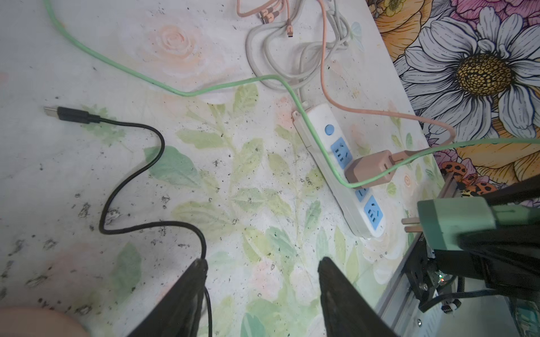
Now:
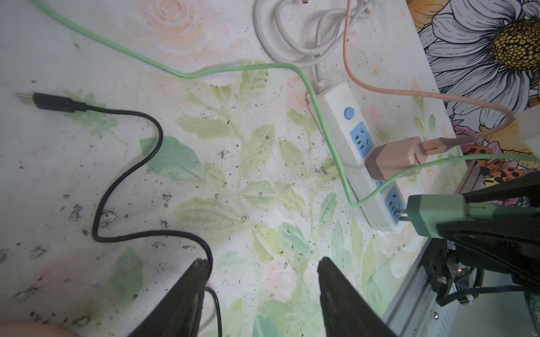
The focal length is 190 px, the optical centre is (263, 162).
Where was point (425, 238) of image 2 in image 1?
[407, 247]
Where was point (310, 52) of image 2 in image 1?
[294, 77]
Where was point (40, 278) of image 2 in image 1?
[50, 268]
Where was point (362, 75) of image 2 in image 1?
[343, 97]
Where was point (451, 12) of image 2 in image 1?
[420, 45]
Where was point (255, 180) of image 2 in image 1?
[245, 187]
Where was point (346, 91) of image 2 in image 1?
[326, 111]
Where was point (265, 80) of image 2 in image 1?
[255, 100]
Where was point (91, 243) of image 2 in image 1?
[97, 238]
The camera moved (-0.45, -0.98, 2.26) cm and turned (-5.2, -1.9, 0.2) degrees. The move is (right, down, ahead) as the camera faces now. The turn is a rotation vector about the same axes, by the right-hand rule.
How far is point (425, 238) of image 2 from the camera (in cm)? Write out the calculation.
Same point in image 1: (407, 247)
Lens distortion: small
Without the rotation = (407, 247) rotated by (5.2, 1.9, -0.2) degrees = (412, 228)
Disparity in x = 412 - 425 = -13 px
Pixels from centre = 412 - 263 = 149 px
Depth = (focal length * move right - pixels from centre * move ahead) / disparity = (190 * (-0.45) - 149 * 2.26) / (-13) = (-85.5 - 336.74) / (-13) = -422.24 / (-13) = 32.5 cm
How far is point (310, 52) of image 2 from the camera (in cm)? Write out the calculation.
Same point in image 1: (294, 77)
Lens distortion: small, but non-square pixels can throw off triangulation
Estimated depth ~ 24.3 cm
